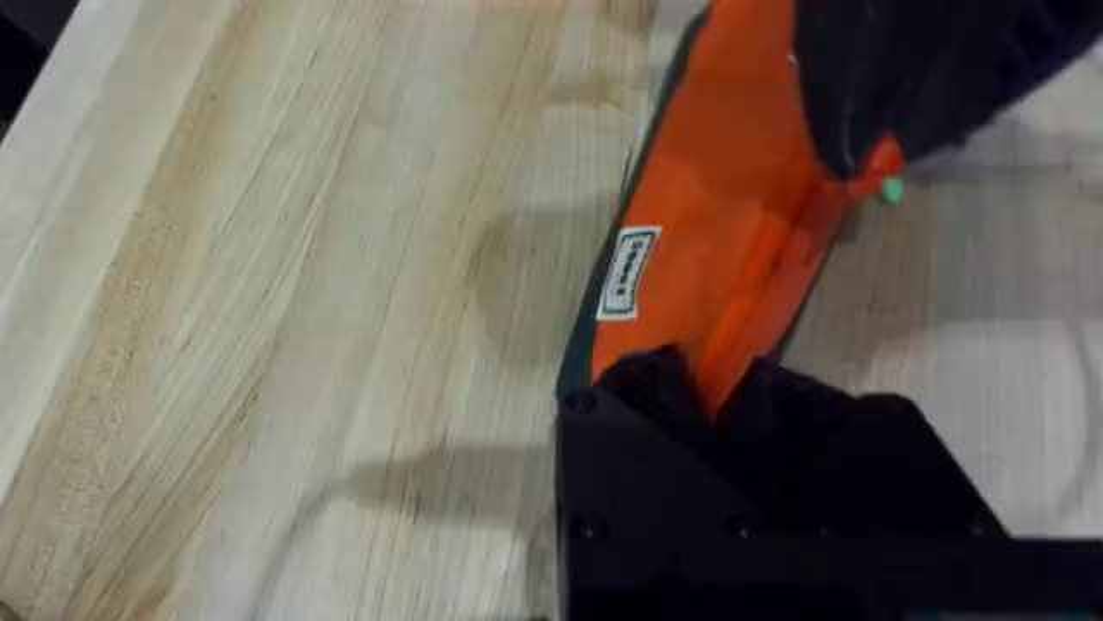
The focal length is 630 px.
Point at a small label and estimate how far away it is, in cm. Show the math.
Pixel: (638, 238)
Edges: (615, 320), (639, 229)
Span in the image = √((639 - 615)² + (320 - 229)²) = 94 px
True span ≈ 3.4 cm
Depth = focal length · true span / span in the image = 630 · 3.4 / 94 = 22.8 cm
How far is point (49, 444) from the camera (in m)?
0.270
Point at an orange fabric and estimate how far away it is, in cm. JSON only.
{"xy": [741, 197], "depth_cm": 19.5}
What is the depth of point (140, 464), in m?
0.265
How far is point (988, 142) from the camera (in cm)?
28.8
